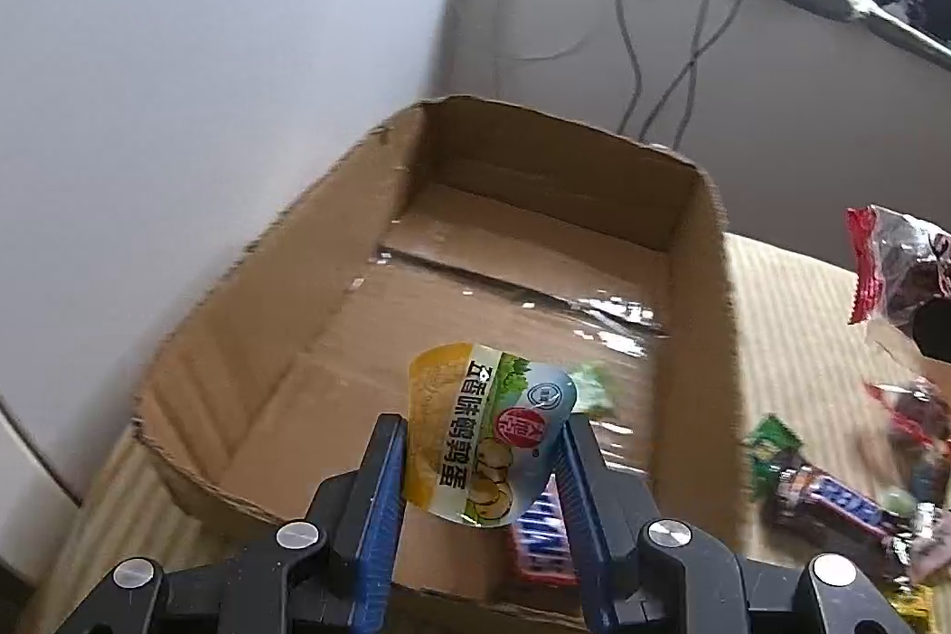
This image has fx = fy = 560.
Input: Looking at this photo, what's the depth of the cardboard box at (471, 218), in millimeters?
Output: 317 mm
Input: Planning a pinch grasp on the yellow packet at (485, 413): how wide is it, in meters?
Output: 0.031 m
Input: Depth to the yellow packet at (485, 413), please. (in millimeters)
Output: 107 mm
